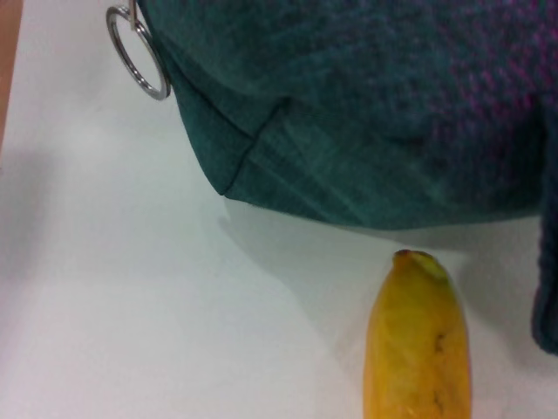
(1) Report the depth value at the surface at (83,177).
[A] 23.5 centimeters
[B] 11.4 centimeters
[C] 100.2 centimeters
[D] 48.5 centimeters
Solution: [A]
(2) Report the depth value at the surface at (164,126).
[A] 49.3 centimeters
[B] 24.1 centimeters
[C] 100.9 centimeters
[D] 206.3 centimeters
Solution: [B]
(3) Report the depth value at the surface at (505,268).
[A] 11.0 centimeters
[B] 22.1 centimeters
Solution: [B]
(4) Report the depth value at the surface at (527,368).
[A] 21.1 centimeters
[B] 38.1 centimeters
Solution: [A]
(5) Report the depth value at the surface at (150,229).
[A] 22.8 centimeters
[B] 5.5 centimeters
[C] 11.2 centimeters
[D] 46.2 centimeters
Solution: [A]
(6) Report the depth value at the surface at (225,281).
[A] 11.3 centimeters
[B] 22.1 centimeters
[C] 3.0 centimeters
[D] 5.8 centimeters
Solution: [B]
